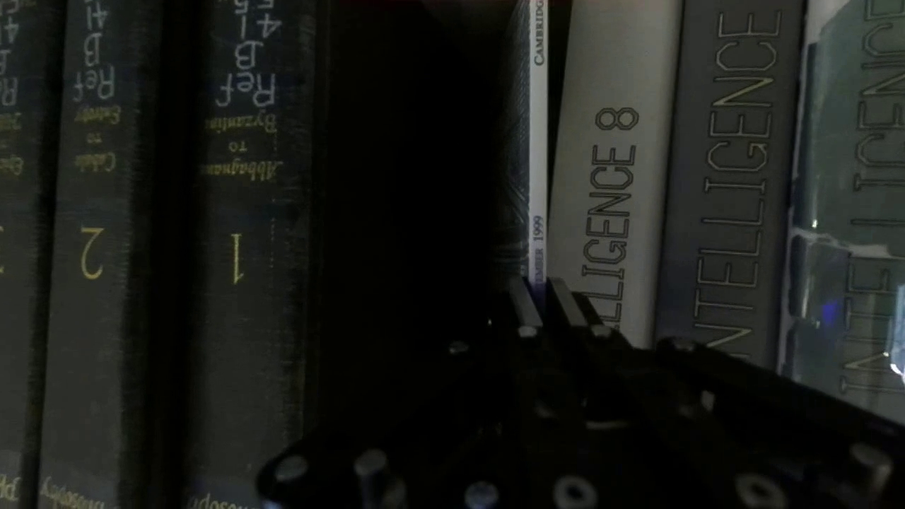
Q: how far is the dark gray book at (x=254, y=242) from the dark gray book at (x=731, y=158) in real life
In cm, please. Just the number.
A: 16.0
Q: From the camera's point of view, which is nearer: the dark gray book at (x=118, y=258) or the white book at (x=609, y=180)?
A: dark gray book
